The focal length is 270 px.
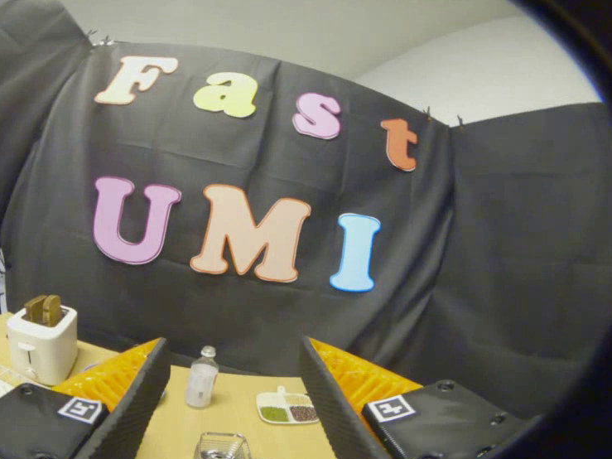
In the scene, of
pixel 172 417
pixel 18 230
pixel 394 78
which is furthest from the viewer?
pixel 394 78

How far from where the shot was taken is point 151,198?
0.74 metres

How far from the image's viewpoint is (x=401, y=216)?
3.316 feet

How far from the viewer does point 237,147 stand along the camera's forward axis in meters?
0.85

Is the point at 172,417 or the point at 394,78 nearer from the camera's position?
the point at 172,417

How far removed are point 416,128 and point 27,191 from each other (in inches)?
64.97

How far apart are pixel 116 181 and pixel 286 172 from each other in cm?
57.2

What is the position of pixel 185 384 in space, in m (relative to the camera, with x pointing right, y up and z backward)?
(-0.280, -0.461, -0.535)

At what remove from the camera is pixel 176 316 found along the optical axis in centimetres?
72.4

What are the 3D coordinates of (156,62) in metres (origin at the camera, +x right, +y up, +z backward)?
(-0.562, 0.825, -0.801)

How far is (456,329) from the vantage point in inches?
33.98

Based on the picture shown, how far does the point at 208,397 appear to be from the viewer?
1.487 ft

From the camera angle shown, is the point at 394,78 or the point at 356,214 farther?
the point at 394,78

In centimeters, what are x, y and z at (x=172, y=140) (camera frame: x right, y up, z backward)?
(-42.9, 35.0, -78.3)

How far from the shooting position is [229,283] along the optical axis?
2.585 ft

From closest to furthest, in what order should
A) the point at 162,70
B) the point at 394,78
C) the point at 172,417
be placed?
the point at 172,417
the point at 162,70
the point at 394,78

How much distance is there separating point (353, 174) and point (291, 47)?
1761 millimetres

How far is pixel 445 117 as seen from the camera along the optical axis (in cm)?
130.4

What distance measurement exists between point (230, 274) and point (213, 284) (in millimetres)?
64

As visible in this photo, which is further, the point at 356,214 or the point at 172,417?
the point at 356,214

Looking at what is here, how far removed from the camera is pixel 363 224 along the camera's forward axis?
95.0 cm

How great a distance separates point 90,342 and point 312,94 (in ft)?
4.41

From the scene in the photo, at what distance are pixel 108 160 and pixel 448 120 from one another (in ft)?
5.47
